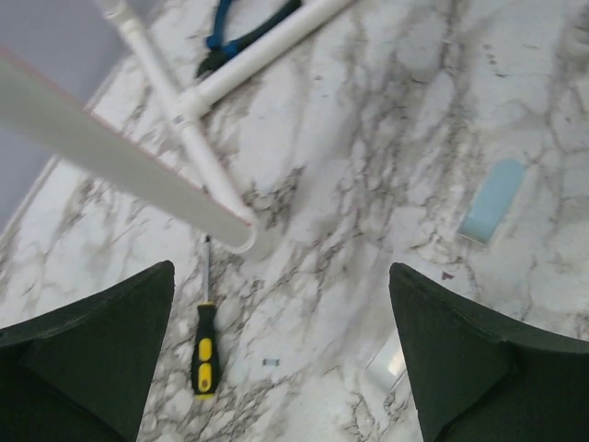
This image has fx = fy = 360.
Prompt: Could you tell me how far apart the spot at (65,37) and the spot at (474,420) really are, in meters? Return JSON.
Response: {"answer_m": 0.577}

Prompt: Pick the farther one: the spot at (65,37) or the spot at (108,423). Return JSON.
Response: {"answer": "spot at (65,37)"}

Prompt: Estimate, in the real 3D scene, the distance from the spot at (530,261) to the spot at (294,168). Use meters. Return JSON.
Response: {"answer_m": 0.225}

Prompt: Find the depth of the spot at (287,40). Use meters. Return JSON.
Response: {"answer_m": 0.401}

